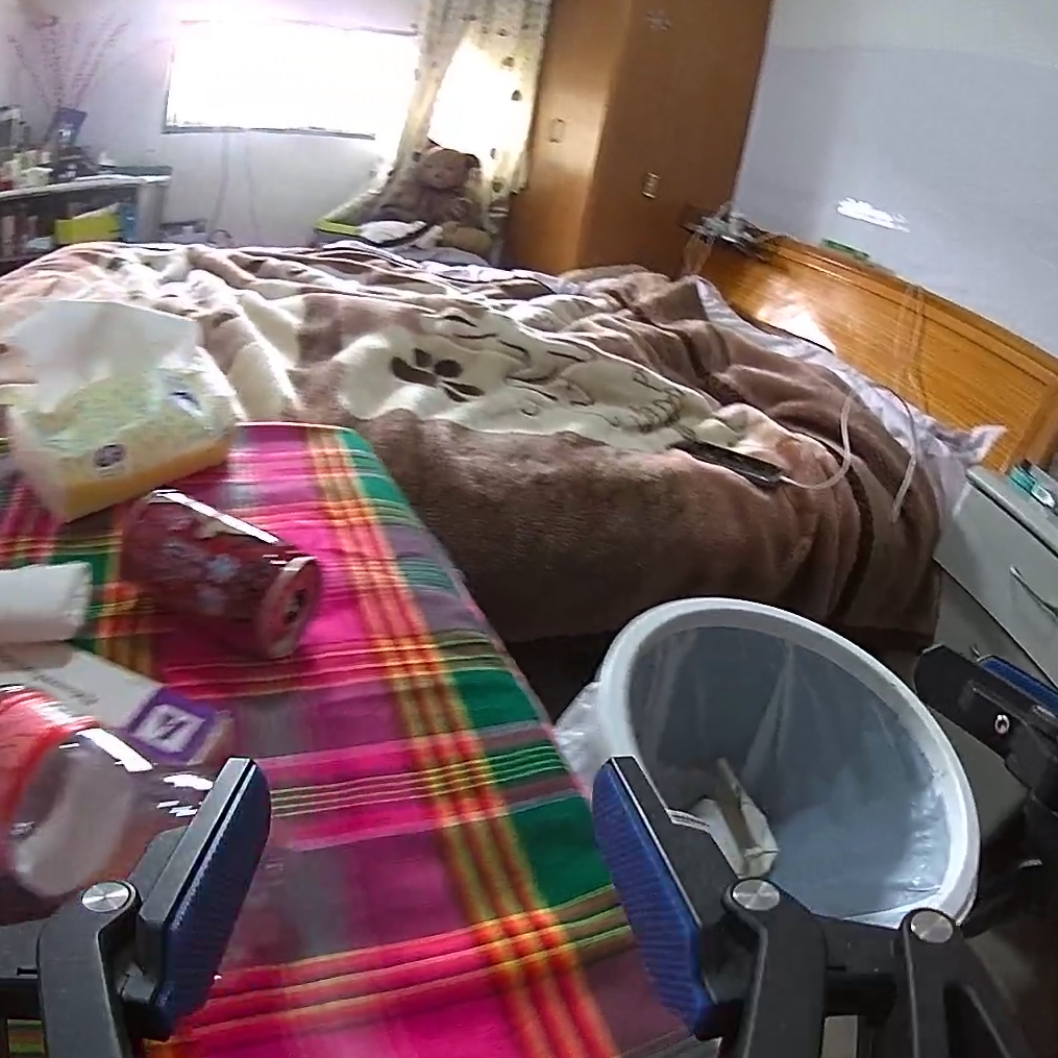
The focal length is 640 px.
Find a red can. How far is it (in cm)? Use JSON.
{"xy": [224, 570], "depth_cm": 25.1}
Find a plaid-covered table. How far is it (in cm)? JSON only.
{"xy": [401, 789], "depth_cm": 23.4}
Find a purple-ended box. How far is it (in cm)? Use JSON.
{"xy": [151, 721], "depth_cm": 21.0}
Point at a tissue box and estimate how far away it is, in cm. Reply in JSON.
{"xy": [120, 424], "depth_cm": 33.5}
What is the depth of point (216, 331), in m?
0.755
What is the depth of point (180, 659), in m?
0.266
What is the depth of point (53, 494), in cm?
31.8
